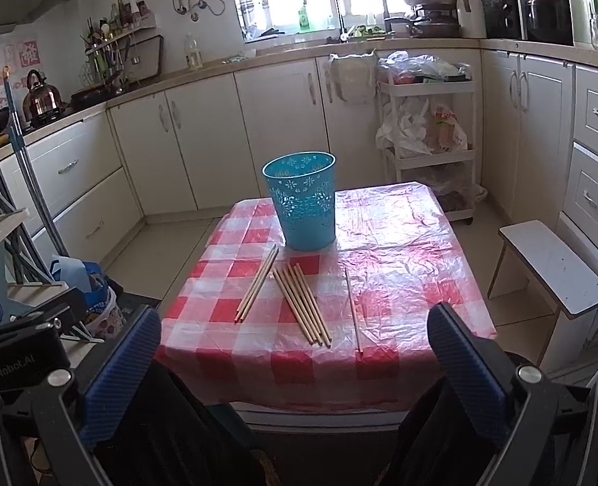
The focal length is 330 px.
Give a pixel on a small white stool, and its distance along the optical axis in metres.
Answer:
[553,267], 0.650 metres

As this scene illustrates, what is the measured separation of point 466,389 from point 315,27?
2.024 meters

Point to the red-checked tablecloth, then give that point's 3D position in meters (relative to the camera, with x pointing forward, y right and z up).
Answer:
(399, 271), at (0.531, 0.168, -0.049)

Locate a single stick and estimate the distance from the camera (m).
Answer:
[352, 309], 0.475 m

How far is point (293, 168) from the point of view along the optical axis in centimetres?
65.3

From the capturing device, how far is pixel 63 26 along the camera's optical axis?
1405 millimetres

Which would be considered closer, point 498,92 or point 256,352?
point 256,352

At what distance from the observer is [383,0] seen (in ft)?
4.451

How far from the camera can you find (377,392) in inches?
16.23

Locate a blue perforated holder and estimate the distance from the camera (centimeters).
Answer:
(304,198), 56.2 centimeters

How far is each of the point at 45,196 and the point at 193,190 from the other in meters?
0.792

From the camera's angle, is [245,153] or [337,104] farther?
[245,153]

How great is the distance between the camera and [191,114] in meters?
1.433

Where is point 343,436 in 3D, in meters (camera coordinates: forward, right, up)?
(0.692, 0.108, -0.473)

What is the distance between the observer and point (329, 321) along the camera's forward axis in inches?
18.33

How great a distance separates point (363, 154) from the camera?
1.451m

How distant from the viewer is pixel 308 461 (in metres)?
0.649

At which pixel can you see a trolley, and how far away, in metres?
(425, 126), 1.184 metres

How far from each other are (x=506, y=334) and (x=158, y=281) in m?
1.372

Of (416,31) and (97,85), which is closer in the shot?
(416,31)

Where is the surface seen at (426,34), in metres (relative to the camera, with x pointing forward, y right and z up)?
(1.132, 0.566, 0.896)

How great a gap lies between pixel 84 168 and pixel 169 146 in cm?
46.1
